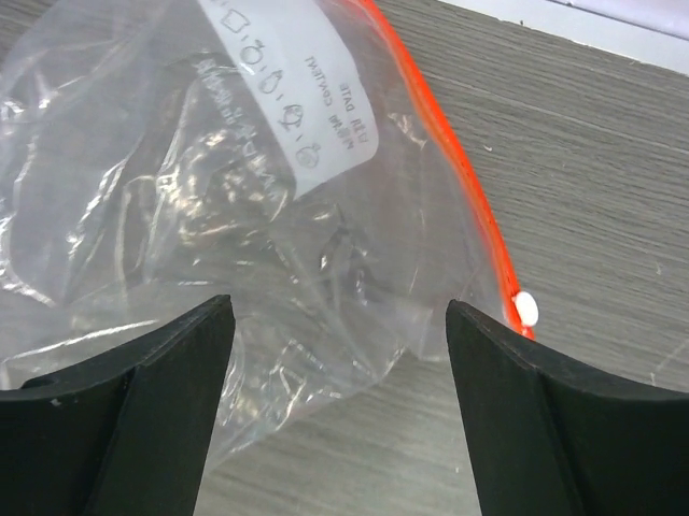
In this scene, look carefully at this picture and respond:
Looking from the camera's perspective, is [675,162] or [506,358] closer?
[506,358]

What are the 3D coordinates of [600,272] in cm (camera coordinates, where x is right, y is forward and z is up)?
(13.1, 21.5, -0.6)

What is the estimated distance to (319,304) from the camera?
21.7cm

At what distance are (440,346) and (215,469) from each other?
130 mm

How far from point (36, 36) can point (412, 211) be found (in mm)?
227

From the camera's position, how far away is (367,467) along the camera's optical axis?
21.1cm

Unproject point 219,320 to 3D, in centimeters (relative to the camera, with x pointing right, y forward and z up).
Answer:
(-3.9, 13.1, -1.9)

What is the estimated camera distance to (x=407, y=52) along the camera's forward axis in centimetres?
21.2

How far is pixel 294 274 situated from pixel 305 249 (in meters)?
0.014

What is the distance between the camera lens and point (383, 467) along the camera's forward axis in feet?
0.692

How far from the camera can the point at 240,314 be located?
0.713ft

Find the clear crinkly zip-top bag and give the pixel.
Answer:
(215, 161)

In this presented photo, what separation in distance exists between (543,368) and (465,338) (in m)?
0.040

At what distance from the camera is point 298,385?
0.214 meters

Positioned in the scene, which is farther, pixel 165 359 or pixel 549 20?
pixel 549 20

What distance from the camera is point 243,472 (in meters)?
0.212

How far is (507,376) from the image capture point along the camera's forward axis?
9.4 centimetres
